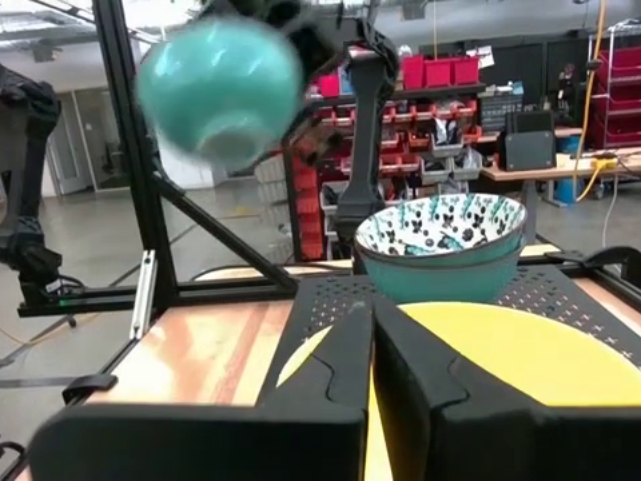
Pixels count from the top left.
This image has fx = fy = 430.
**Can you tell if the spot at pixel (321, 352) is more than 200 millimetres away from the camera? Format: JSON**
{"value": false}

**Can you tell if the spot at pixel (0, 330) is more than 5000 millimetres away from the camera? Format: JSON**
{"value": false}

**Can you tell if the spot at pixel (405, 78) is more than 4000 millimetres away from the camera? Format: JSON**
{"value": false}

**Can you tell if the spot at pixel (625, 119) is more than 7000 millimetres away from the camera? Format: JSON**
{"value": false}

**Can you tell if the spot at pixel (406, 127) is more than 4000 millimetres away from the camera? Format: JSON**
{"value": false}

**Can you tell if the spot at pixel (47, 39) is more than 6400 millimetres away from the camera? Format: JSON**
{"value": false}

